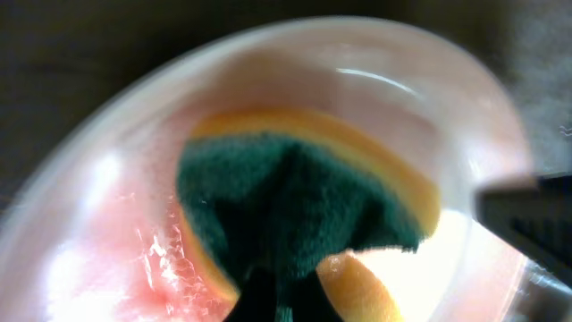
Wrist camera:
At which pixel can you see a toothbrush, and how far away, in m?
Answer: Can't see any toothbrush.
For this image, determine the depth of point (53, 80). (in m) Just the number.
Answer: 0.073
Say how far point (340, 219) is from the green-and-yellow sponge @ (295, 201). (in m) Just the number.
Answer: 0.018
